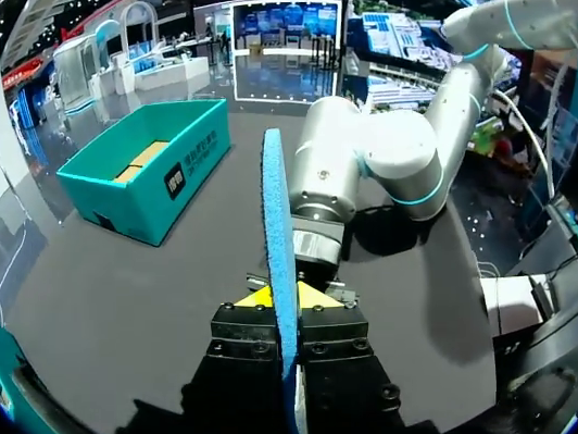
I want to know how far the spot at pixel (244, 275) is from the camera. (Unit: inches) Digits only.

13.7

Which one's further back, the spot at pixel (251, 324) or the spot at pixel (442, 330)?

spot at pixel (442, 330)

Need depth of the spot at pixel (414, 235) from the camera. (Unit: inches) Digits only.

15.8

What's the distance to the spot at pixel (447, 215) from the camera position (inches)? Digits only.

17.2

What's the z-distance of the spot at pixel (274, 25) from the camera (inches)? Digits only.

147.9

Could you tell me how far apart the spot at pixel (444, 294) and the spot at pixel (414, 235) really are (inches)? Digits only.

5.3

